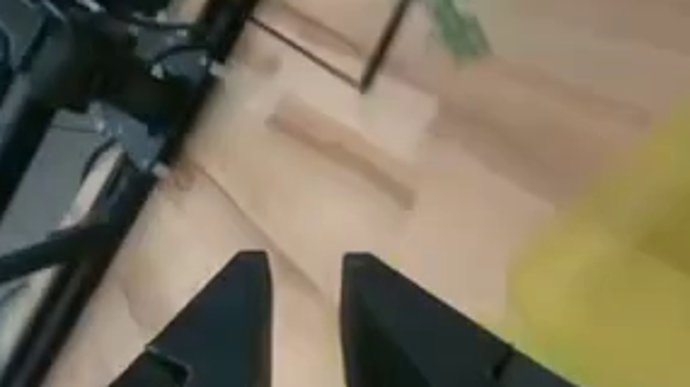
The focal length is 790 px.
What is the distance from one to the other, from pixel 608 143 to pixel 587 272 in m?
0.063

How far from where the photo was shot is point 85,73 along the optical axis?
2.197 ft

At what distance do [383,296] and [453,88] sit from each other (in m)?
0.393

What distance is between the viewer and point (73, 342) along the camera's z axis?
0.737 metres

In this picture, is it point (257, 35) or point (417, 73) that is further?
point (257, 35)

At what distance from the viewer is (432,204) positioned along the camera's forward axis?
446 mm

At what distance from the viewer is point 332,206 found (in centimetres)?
51.6

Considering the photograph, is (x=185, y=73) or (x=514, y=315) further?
(x=185, y=73)

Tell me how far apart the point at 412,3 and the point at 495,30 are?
0.092 meters

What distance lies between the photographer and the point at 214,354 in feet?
0.239

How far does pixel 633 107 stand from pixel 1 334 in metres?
0.693

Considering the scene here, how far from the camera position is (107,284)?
73.3 centimetres

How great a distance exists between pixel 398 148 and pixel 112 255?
375 mm

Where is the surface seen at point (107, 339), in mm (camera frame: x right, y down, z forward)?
(-213, 131, 685)

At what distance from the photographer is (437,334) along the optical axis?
0.081 meters

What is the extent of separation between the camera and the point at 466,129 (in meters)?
0.451

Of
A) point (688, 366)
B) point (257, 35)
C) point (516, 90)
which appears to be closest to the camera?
point (688, 366)

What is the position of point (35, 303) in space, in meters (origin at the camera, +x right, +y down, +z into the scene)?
(-0.328, 0.117, 0.798)

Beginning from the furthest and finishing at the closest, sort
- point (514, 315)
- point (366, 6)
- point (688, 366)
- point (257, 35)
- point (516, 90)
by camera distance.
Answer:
1. point (257, 35)
2. point (366, 6)
3. point (516, 90)
4. point (514, 315)
5. point (688, 366)

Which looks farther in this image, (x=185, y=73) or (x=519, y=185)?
(x=185, y=73)

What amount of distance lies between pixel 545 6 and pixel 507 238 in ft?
0.450

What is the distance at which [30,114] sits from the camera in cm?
107.7

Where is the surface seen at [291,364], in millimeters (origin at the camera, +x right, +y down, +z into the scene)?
(-34, 103, 482)
